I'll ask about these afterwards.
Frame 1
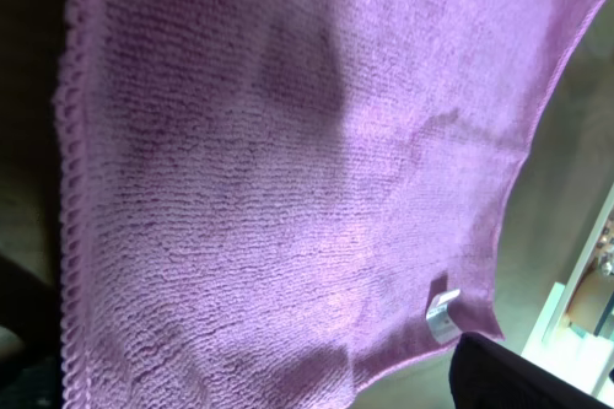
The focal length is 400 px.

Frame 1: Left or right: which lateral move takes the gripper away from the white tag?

left

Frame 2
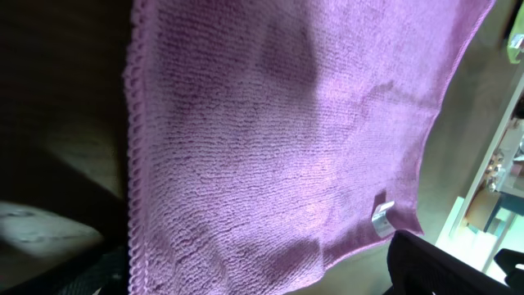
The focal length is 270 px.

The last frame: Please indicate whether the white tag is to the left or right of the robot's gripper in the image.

right

